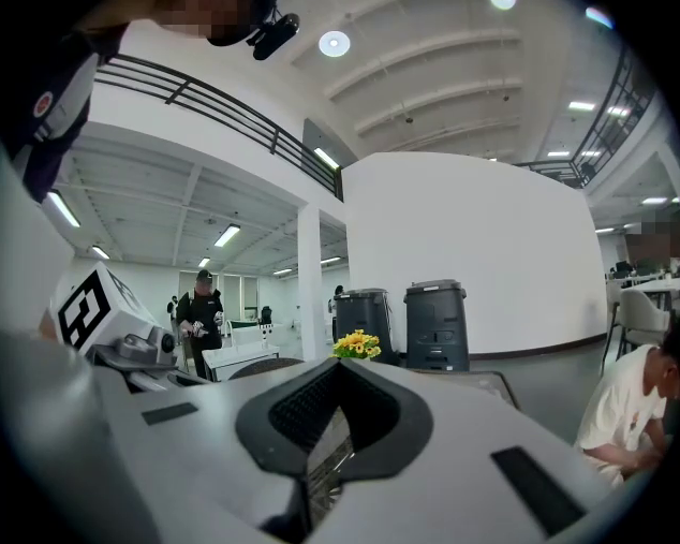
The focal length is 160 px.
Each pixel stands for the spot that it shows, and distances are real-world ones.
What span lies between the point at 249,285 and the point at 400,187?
4.981 metres

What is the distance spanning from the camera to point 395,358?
1.736 metres

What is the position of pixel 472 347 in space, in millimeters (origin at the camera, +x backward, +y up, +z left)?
(-1599, -949, -1686)

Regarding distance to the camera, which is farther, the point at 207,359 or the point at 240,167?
the point at 240,167

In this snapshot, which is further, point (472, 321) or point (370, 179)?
point (370, 179)

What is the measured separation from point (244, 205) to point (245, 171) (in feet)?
3.926

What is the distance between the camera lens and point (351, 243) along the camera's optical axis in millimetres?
2719

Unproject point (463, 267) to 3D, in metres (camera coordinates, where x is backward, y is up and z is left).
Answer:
(-1.753, 0.061, -1.565)

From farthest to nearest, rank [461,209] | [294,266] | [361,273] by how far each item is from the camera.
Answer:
[294,266], [361,273], [461,209]

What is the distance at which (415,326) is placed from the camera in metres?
1.362

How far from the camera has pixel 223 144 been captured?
123.4 cm

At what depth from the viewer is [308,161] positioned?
263.2 cm

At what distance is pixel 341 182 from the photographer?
9.823 feet

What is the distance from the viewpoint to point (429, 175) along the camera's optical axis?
2.037m

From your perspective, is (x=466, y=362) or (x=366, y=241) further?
(x=366, y=241)

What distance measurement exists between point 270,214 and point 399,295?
2642 mm

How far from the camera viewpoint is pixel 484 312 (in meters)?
1.571

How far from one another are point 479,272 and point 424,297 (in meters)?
1.053

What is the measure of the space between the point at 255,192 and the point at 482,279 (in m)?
3.403

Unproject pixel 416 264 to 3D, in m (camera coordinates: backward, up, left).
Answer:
(-2.094, 0.106, -1.051)

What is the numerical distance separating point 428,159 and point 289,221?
2719 mm

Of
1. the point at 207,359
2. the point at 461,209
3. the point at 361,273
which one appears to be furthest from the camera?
the point at 361,273

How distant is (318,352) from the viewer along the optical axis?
186.1 centimetres
